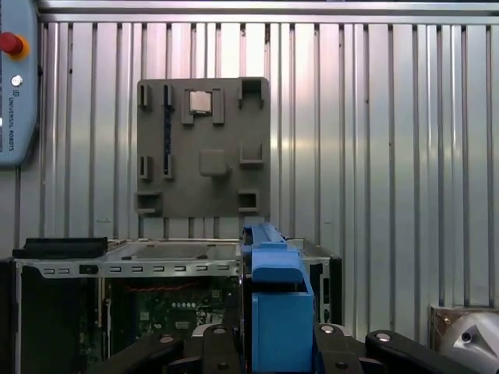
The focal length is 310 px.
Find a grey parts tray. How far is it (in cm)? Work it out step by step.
Position in the image: (203, 130)
Opposite edges: (203, 79), (203, 216)
Apparent size = 216 - 79 = 137 px
Real size: about 21.6 cm
Distance from the camera = focal length * real size / apparent size = 310 * 21.6 / 137 = 48.9 cm
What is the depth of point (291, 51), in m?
0.501
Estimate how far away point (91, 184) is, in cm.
49.2
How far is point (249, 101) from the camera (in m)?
0.486
